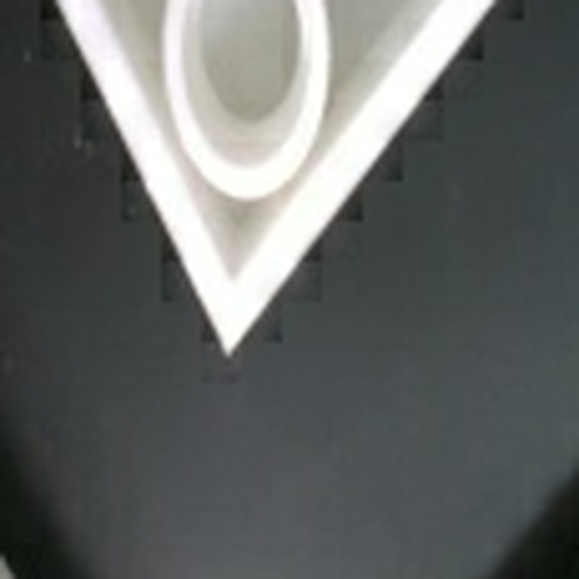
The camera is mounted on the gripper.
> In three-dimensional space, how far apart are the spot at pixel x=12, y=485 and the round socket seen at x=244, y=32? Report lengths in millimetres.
85 mm.
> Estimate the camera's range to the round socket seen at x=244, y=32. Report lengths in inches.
7.0 in.
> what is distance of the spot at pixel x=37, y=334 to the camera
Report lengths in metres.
0.190 m.
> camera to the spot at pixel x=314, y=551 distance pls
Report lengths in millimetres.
202 mm.
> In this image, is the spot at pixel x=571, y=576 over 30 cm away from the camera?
No.
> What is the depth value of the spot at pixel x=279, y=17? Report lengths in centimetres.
17.7 cm.
